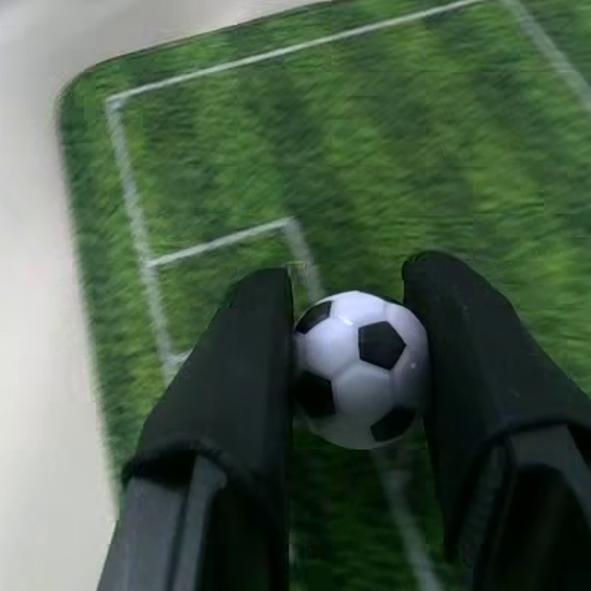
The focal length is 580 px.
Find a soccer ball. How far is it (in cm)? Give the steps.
Pixel: (360, 367)
Endpoints: (361, 292), (361, 448)
Span in the image = 448 − 292 = 156 px
Actual span ≈ 2.2 cm
Distance = focal length × actual span / span in the image = 580 × 2.2 / 156 = 8.2 cm
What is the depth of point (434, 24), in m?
0.155
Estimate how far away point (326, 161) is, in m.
0.134
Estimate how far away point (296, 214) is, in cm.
12.7
